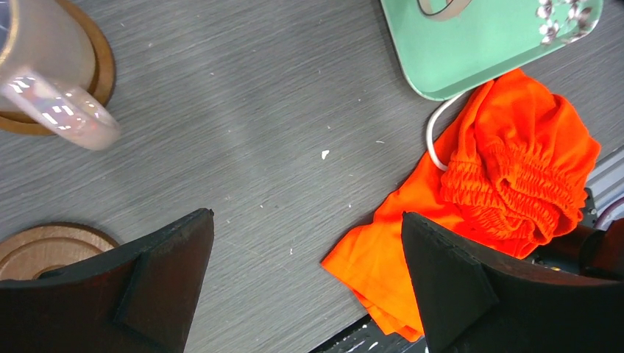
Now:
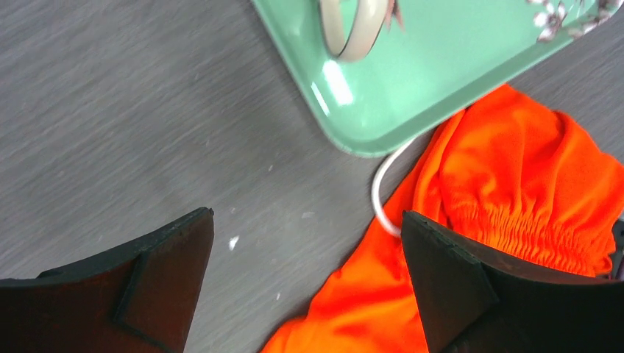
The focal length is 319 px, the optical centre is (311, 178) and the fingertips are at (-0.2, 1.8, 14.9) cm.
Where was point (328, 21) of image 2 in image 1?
out of view
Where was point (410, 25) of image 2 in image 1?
[463, 14]
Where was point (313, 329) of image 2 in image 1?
[378, 231]
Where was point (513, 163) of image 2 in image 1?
[528, 117]
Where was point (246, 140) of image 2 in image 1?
[347, 74]
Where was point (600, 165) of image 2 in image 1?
[581, 132]
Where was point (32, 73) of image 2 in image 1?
out of view
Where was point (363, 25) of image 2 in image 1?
out of view
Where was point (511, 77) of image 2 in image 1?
[525, 63]
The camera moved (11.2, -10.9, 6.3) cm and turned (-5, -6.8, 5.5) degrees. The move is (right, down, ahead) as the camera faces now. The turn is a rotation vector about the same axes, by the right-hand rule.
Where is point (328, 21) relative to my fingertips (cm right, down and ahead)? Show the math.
Same point in image 1: out of view, so can't triangulate
Estimated depth ≈ 18.3 cm
Right of the camera = (x − centre x) × depth ÷ focal length = (328 − 311) × 18.3 ÷ 319 = 1.0 cm
Down from the camera = (y − centre y) × depth ÷ focal length = (21 − 178) × 18.3 ÷ 319 = -9.0 cm
From the fingertips = (right, down, depth) − fingertips = (1.0, -9.0, 18.3) − (-0.2, 1.8, 14.9) = (1.2, -10.8, 3.4) cm
Between the fingers? no
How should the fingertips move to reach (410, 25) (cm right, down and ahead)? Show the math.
Same point in image 1: (463, 14)
Lens distortion: small
Corrected for the turn = (463, 14) rotated by (5, 6.8, -5.5) degrees = (502, -54)
Parallax in x = 502 − 410 = 92 px
Pixels from centre = 502 − 311 = 191 px
Depth = (focal length × move right − pixels from centre × move ahead) ÷ parallax = (319 × 11.2 − 191 × 6.3) ÷ 92 = (3572.8 − 1203.3) ÷ 92 = 2369.5 ÷ 92 = 25.8 cm
Right of the camera = (x − centre x) × depth ÷ focal length = (410 − 311) × 25.8 ÷ 319 = 8.0 cm
Down from the camera = (y − centre y) × depth ÷ focal length = (25 − 178) × 25.8 ÷ 319 = -12.4 cm
From the fingertips = (right, down, depth) − fingertips = (8.0, -12.4, 25.8) − (-0.2, 1.8, 14.9) = (8.2, -14.2, 10.9) cm
Between the fingers? no
